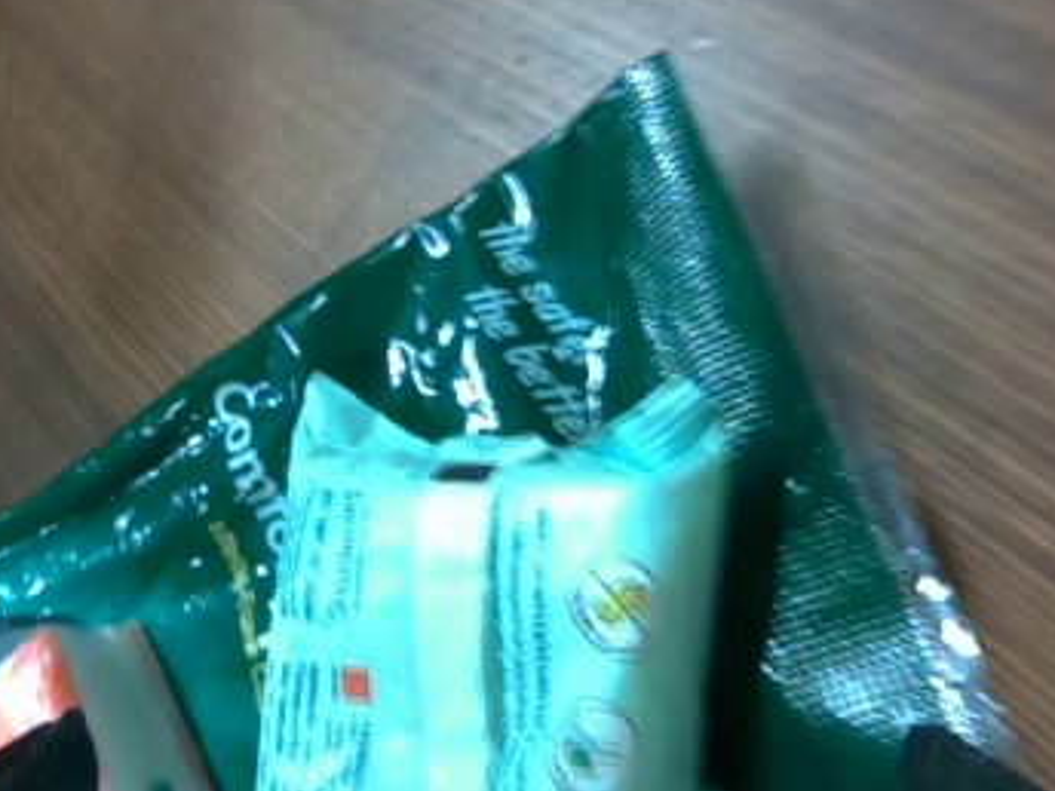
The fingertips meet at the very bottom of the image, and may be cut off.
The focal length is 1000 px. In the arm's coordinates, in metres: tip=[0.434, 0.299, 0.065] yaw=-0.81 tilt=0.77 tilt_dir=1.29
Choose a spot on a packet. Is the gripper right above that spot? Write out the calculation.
Packet: at (492, 608)
Spot straight below the gripper: (628, 735)
Gap right in the image ~ -0.019 m
Gap up in the image ~ 0.017 m
Image right, in the arm's axes = (cos(yaw), sin(yaw)) = (cos(-0.81), sin(-0.81)) = (0.689, -0.724)
Image up, in the arm's axes = (-sin(yaw), cos(yaw)) = (0.724, 0.689)
Move = gap right * image right + gap up * image up = -0.019 * (0.689, -0.724) + 0.017 * (0.724, 0.689) = (-0.001, 0.025) m
New position = tip + move = (0.434, 0.299) + (-0.001, 0.025) = (0.433, 0.324) m
Length of the move = sqrt((-0.001)**2 + 0.025**2) = 0.025 m
Lined up (within 0.02 m)? 0.025 >= 0.02, so no
